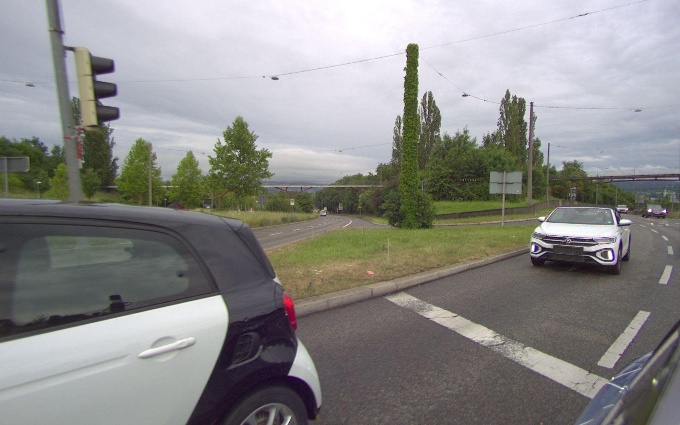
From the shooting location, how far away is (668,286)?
6.52 metres

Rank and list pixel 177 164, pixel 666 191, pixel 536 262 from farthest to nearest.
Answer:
pixel 177 164 > pixel 666 191 > pixel 536 262

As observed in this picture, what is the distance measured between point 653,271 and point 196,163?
78.9 m

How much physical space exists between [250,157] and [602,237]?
32.5 metres

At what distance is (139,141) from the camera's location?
186 ft

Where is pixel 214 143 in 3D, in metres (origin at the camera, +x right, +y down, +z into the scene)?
(-12.54, -6.40, 36.29)

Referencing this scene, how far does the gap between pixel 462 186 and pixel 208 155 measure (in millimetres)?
30078

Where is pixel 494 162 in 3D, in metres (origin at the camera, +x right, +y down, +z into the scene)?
(19.59, -5.46, 43.25)

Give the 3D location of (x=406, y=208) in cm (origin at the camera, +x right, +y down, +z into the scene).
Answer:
(463, -2, 2301)

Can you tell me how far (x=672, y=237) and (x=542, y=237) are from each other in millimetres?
12365

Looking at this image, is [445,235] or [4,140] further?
[4,140]

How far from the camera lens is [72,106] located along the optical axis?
157 inches

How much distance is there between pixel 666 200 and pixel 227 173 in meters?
58.7

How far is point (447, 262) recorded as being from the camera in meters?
8.24

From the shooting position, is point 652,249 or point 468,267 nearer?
point 468,267

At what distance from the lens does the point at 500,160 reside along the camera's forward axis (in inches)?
1691

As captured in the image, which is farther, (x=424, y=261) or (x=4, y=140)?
(x=4, y=140)

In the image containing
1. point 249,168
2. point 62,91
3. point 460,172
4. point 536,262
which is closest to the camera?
point 62,91

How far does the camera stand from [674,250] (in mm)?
11646

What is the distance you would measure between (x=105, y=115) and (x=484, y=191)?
43.8m

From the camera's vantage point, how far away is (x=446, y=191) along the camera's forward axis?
4368 cm

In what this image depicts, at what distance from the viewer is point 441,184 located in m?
44.0

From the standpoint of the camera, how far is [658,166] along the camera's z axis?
70279 millimetres
